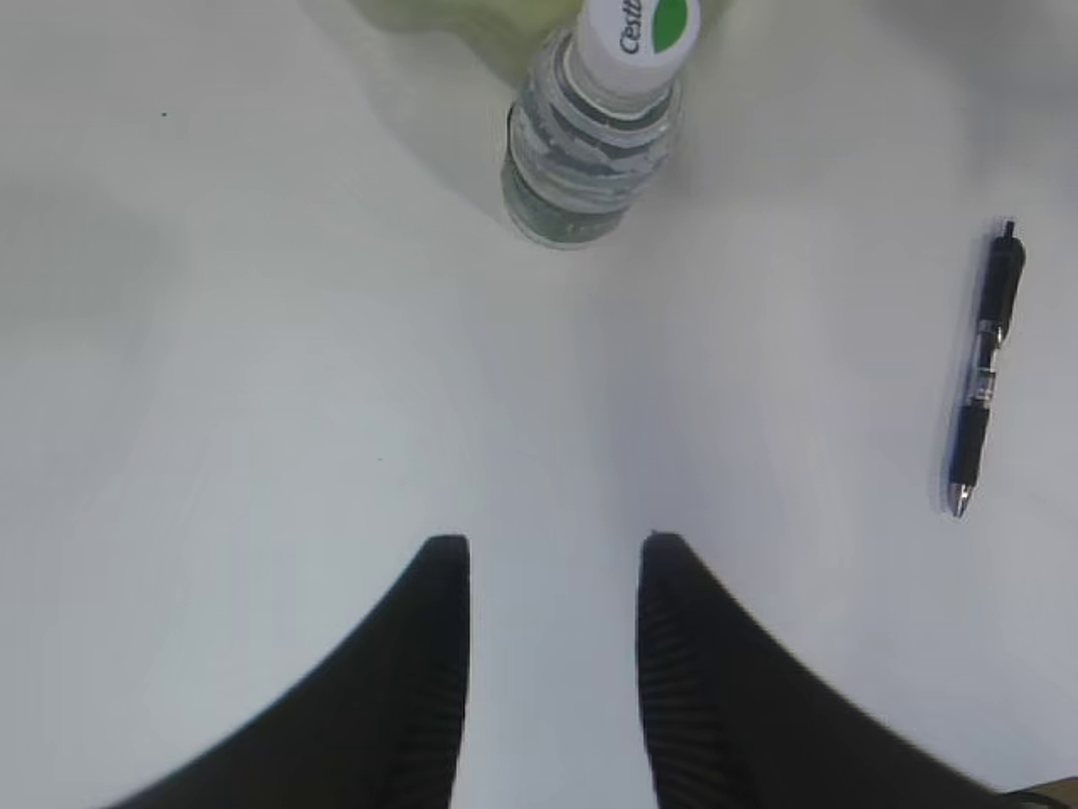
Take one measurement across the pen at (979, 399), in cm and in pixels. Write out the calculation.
Real size ≈ 14.9 cm
Edges: (957, 516), (1013, 222)
Size in the image = √((1013 − 957)² + (516 − 222)²) = 299 px
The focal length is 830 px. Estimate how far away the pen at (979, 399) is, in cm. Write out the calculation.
Depth = focal length × real size / size in the image = 830 × 14.9 / 299 = 41.4 cm
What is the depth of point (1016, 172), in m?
0.420
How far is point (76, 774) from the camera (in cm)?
36.7
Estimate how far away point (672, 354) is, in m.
0.400
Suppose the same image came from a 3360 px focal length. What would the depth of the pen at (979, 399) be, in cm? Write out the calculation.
Depth = focal length × real size / size in the image = 3360 × 14.9 / 299 = 167.4 cm
